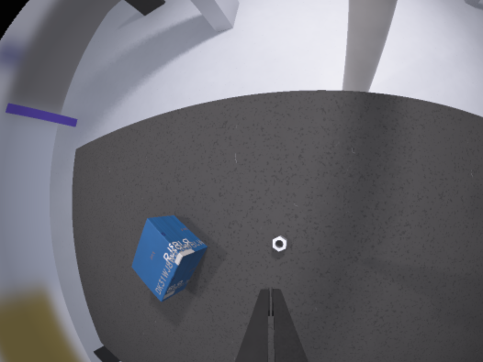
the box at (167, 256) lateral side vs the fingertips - Left
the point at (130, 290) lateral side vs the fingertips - Left
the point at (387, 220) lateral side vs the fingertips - Right
